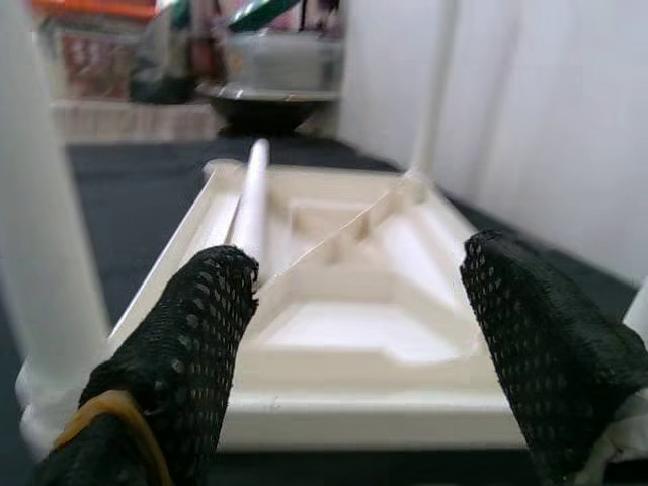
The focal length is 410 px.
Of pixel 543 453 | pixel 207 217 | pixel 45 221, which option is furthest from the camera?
pixel 207 217

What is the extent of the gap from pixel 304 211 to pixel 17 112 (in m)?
0.36

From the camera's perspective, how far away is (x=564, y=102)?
547 mm

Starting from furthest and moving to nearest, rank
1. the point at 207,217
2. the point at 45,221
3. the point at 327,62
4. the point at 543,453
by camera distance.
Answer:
the point at 327,62
the point at 207,217
the point at 45,221
the point at 543,453

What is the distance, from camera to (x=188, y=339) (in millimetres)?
65

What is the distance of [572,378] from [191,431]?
5.8 cm

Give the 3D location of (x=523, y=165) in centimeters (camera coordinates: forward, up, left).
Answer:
(60.4, 10.4, -29.5)

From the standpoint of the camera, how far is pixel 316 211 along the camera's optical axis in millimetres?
495

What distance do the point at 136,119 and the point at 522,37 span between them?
1034 mm

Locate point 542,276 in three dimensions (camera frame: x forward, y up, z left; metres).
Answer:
(0.073, -0.007, -0.039)

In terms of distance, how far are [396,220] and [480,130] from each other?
260 mm

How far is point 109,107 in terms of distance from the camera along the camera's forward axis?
1.16 meters

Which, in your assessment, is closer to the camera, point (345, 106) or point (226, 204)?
point (226, 204)

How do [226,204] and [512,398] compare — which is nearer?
[512,398]

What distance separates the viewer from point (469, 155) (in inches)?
26.98

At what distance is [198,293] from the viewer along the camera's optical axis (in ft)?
0.24

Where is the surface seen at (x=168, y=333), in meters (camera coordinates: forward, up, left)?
(0.064, -0.015, 0.024)

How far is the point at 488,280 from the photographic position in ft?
0.28

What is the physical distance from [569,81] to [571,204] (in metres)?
0.16

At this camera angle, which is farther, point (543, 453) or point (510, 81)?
point (510, 81)

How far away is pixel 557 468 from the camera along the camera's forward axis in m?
0.07

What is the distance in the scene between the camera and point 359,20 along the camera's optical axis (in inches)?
37.07
